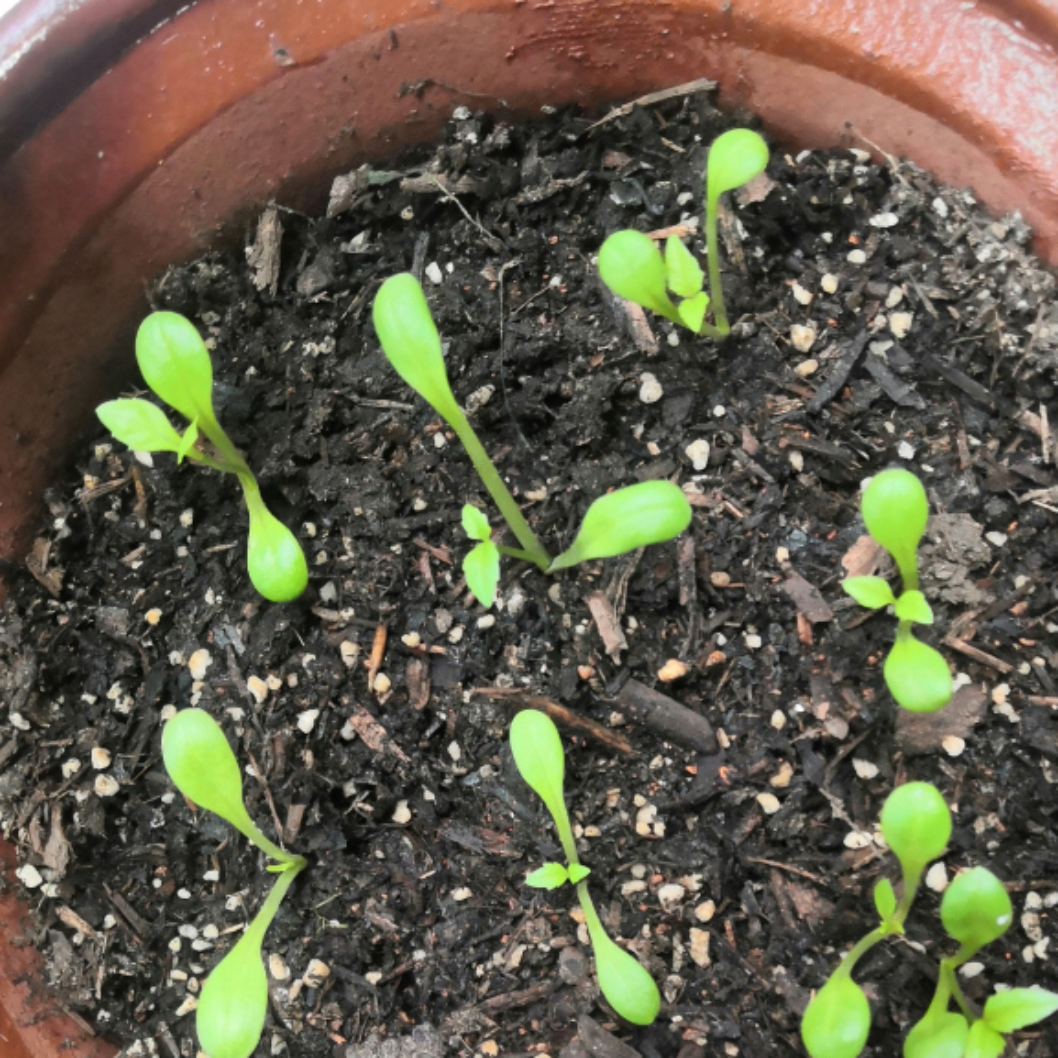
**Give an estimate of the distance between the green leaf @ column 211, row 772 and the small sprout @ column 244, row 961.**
~2.6 centimetres

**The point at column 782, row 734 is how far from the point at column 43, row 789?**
~11.0 centimetres

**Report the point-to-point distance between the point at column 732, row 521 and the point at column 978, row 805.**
~5.4 centimetres

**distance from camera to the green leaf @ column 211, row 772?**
~20.7 centimetres

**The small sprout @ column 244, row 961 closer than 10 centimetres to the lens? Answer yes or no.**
no

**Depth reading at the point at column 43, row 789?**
~23.6 centimetres

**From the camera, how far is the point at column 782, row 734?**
~22.7 centimetres

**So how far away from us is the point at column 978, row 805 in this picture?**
~22.5 centimetres

